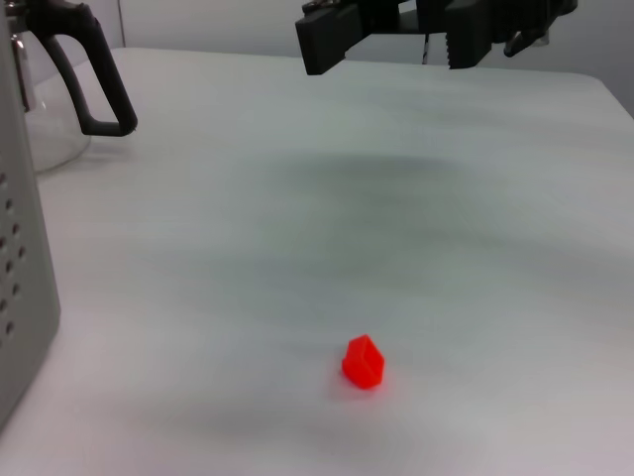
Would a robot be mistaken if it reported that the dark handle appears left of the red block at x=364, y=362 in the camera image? No
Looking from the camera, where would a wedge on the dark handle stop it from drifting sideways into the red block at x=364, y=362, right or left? Right
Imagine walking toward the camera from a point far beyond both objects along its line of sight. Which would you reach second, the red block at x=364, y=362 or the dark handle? The red block
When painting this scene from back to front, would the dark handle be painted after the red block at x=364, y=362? No
